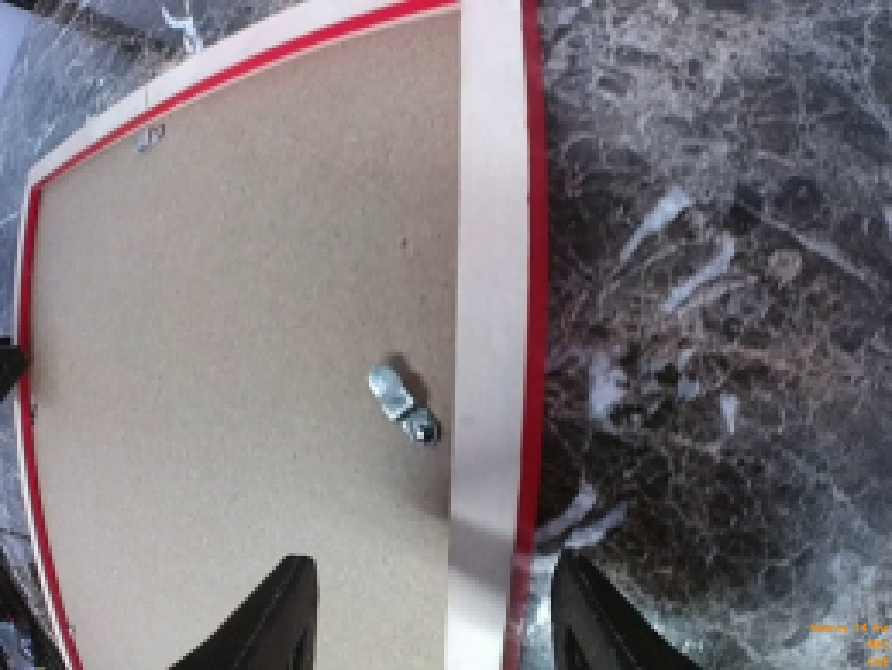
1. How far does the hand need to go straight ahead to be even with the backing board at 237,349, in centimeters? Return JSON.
{"estimate_cm": 6.4}
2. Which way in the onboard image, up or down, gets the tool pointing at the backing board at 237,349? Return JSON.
{"estimate": "up"}
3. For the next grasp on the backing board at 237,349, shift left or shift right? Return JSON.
{"estimate": "left"}
